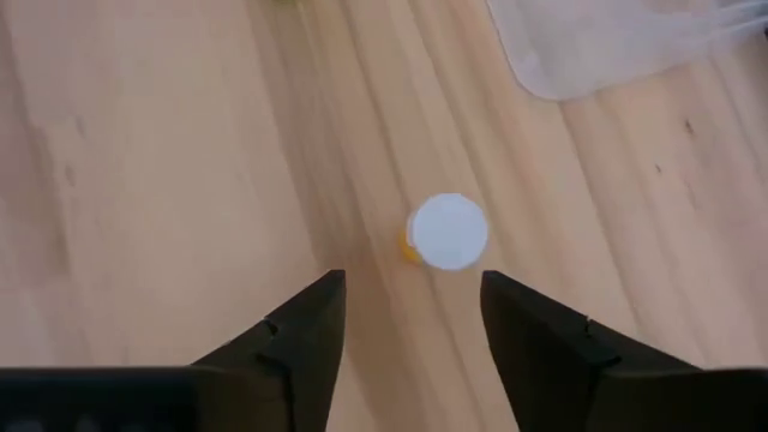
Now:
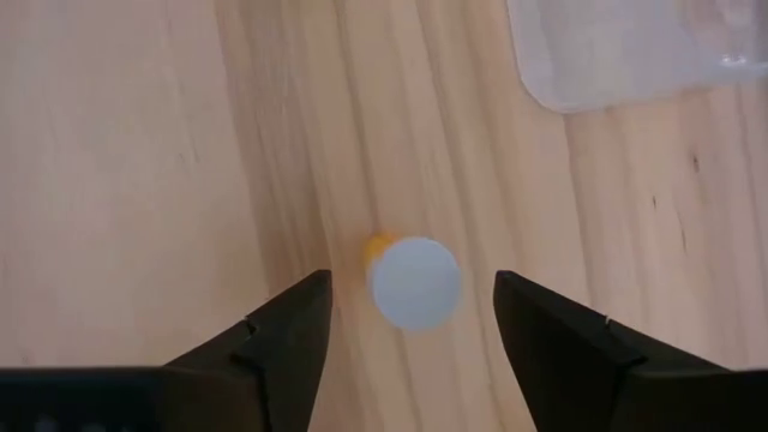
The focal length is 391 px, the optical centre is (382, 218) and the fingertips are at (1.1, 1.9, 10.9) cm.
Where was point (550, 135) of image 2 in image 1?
[548, 120]
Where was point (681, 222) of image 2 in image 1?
[687, 186]
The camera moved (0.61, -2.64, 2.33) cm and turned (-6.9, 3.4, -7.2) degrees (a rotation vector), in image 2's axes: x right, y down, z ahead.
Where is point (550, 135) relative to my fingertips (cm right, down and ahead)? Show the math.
Match in image 1: (548, 120)
Lens distortion: small
Without the rotation = (548, 120) rotated by (6.9, -3.4, 7.2) degrees = (540, 92)
Parallax in y = 92 - 135 = -43 px
Pixels from centre = 92 - 218 = -126 px
Depth = (focal length × move down - pixels from centre × move ahead) / parallax = (391 × (-2.64) - (-126) × 2.33) / (-43) = (-1032.24 - (-293.58)) / (-43) = -738.66 / (-43) = 17.2 cm
Right of the camera = (x - centre x) × depth / focal length = (550 - 382) × 17.2 / 391 = 7.4 cm
Down from the camera = (y - centre y) × depth / focal length = (135 - 218) × 17.2 / 391 = -3.7 cm
Offset = (right, down, depth) - fingertips = (7.4, -3.7, 17.2) - (1.1, 1.9, 10.9) = (6.3, -5.6, 6.3) cm
If I closed now, would that point be between the fingertips? no
